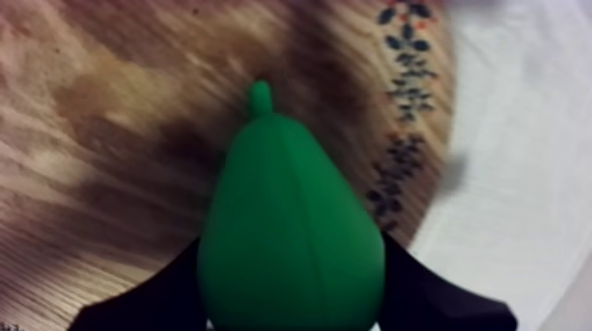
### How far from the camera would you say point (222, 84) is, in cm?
11.6 cm

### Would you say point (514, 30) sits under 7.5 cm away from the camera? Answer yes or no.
No

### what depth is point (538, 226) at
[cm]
18.3 cm

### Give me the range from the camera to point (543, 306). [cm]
23.2 cm

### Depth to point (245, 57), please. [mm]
113 mm

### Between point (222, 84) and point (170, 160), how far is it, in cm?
3.5 cm

